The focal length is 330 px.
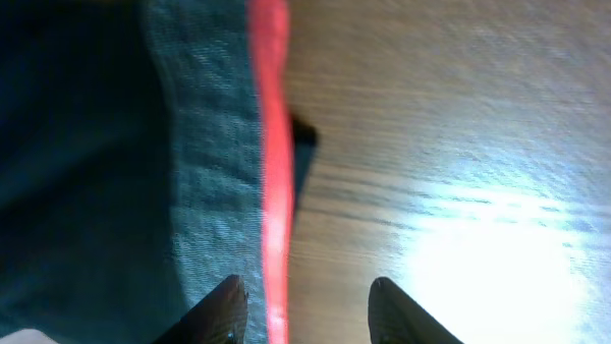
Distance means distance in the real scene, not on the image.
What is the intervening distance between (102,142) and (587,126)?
22.7 cm

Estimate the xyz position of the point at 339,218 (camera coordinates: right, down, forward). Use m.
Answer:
(0.018, 0.024, 0.173)

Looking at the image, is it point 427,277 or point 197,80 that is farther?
point 427,277

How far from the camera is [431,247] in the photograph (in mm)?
172

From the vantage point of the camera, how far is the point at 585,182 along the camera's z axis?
14.6 cm

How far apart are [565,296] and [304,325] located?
0.147 metres

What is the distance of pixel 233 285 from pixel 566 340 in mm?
204

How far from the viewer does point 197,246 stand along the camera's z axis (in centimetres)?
18.2

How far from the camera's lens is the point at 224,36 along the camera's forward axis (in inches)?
5.53

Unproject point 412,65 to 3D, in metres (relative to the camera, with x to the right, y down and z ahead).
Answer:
(0.045, -0.044, 0.137)

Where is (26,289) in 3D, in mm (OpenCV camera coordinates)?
(-183, 77, 216)

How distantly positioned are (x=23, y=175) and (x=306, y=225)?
0.537 ft

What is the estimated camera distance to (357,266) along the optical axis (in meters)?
0.184

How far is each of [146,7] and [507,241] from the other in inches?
7.89

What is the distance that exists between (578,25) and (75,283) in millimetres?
292

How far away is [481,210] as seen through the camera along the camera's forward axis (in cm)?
15.9

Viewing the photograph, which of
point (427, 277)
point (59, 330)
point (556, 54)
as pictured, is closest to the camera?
point (556, 54)

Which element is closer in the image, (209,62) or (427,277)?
(209,62)

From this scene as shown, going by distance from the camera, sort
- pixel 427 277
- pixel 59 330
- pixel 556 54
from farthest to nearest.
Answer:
pixel 59 330
pixel 427 277
pixel 556 54

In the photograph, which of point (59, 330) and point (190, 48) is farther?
point (59, 330)

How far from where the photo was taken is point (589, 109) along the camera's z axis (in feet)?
0.439

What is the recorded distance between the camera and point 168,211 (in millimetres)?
180

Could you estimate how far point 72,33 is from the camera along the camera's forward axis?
15.0 cm
